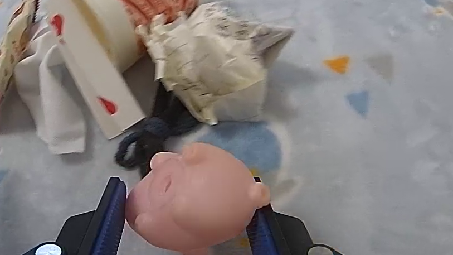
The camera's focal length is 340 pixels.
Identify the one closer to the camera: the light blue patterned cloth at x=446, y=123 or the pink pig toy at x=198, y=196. The pink pig toy.
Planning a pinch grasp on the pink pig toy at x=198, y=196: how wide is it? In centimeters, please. 3.5cm.
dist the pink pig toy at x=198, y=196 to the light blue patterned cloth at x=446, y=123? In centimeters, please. 14.6cm.
